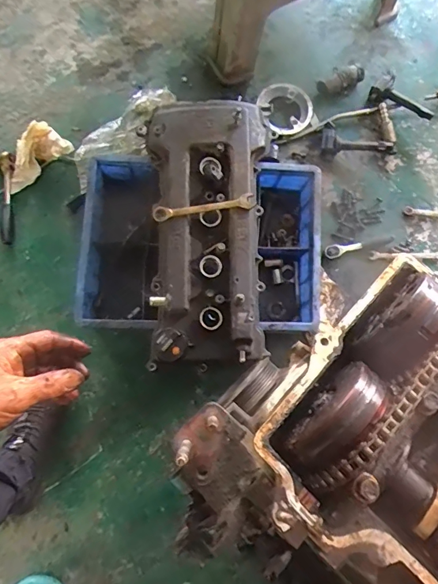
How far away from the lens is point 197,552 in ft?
1.56

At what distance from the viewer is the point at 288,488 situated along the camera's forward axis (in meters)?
0.29

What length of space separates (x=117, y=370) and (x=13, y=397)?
0.51 meters

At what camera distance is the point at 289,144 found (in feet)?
3.04

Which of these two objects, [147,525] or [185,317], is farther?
[147,525]

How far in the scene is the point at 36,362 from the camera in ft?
1.27

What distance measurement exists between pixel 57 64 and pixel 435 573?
40.03 inches

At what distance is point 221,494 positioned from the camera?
0.37 meters

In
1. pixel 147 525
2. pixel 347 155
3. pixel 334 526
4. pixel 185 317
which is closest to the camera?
pixel 334 526

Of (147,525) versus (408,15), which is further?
(408,15)

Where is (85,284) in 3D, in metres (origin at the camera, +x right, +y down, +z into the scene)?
(-0.245, -0.013, 0.795)

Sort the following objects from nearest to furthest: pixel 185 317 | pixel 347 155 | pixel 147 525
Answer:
pixel 185 317, pixel 147 525, pixel 347 155

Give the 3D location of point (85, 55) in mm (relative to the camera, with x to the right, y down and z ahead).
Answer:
(-280, -496, 909)

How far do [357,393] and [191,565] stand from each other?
0.67 m

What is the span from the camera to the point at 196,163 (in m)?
0.74

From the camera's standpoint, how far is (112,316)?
77.4 cm

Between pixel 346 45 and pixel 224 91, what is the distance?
28.7cm

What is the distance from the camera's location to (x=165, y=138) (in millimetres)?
749

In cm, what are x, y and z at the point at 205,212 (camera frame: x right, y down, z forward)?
(-2.3, -13.2, 72.2)

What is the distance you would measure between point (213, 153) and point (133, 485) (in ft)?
2.02

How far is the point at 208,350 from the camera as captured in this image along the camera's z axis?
0.73 m

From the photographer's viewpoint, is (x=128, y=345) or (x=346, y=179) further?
(x=346, y=179)

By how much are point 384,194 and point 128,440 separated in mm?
724
